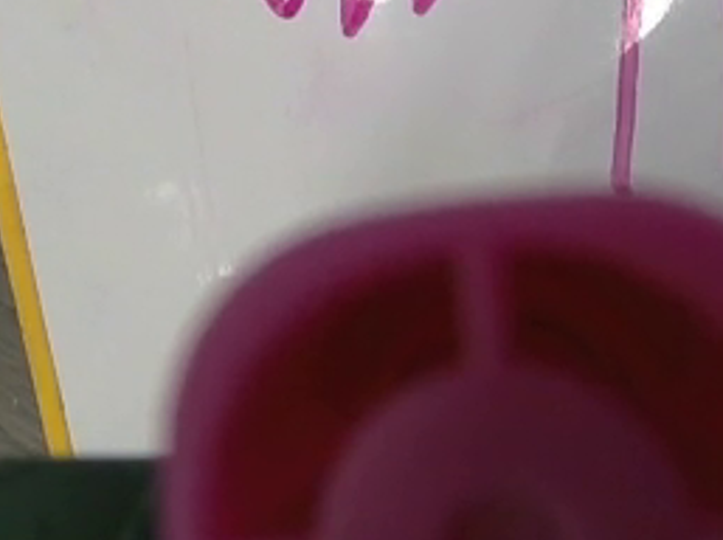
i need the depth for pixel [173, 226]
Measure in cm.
Around 20.8 centimeters.
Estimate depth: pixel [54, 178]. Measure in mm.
Around 217 millimeters.
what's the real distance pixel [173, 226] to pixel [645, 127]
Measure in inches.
Around 3.6 inches.
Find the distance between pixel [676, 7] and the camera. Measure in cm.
Around 14.6 centimeters.
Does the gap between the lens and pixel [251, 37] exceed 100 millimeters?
Yes.
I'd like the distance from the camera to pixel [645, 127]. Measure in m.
Around 0.156 meters.
